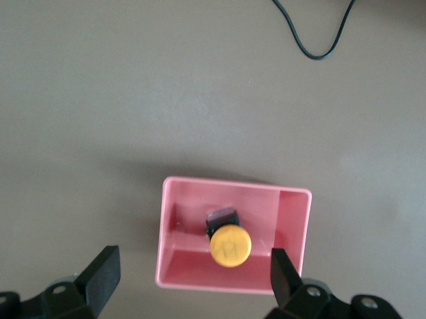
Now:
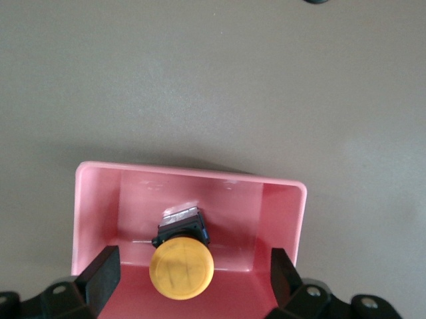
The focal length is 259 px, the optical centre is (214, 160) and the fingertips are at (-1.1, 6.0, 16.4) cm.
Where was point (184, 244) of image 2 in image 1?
[232, 229]
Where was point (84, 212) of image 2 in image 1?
[166, 210]
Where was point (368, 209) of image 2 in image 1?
[359, 209]
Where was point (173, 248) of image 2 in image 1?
[226, 232]
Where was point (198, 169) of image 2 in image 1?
[235, 180]
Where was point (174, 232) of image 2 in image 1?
[221, 223]
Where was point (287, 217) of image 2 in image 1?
[298, 215]
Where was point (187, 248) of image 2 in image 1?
[235, 232]
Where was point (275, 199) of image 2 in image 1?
[288, 201]
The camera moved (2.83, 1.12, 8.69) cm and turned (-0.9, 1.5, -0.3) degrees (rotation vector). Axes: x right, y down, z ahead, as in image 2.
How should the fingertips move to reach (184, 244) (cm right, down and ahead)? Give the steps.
In image 1: (232, 229)
Lens distortion: small
Corrected for the turn = (232, 229) rotated by (0.9, -1.5, 0.3) degrees = (225, 225)
Parallax in x = 225 − 184 = 41 px
Pixels from centre = 225 − 214 = 11 px
Depth = (focal length × move right − pixels from centre × move ahead) ÷ parallax = (259 × 2.83 − 11 × 8.69) ÷ 41 = (732.97 − 95.59) ÷ 41 = 637.38 ÷ 41 = 15.5 cm
Right of the camera = (x − centre x) × depth ÷ focal length = (184 − 214) × 15.5 ÷ 259 = -1.8 cm
Down from the camera = (y − centre y) × depth ÷ focal length = (244 − 160) × 15.5 ÷ 259 = 5.0 cm
Offset = (right, down, depth) − fingertips = (-1.8, 5.0, 15.5) − (-1.1, 6.0, 16.4) = (-0.7, -1.0, -0.9) cm
Would the fingertips close on that exact spot? maybe
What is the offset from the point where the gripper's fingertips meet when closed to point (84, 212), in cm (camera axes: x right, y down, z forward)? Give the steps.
In image 1: (166, 210)
Lens distortion: small
Corrected for the turn = (166, 210) rotated by (0.9, -1.5, 0.3) degrees = (159, 206)
Parallax in x = 159 − 84 = 75 px
Pixels from centre = 159 − 214 = -55 px
Depth = (focal length × move right − pixels from centre × move ahead) ÷ parallax = (259 × 2.83 − (-55) × 8.69) ÷ 75 = (732.97 − (-477.95)) ÷ 75 = 1210.92 ÷ 75 = 16.1 cm
Right of the camera = (x − centre x) × depth ÷ focal length = (84 − 214) × 16.1 ÷ 259 = -8.1 cm
Down from the camera = (y − centre y) × depth ÷ focal length = (212 − 160) × 16.1 ÷ 259 = 3.2 cm
Offset = (right, down, depth) − fingertips = (-8.1, 3.2, 16.1) − (-1.1, 6.0, 16.4) = (-7.0, -2.8, -0.3) cm
Would the fingertips close on that exact spot? no
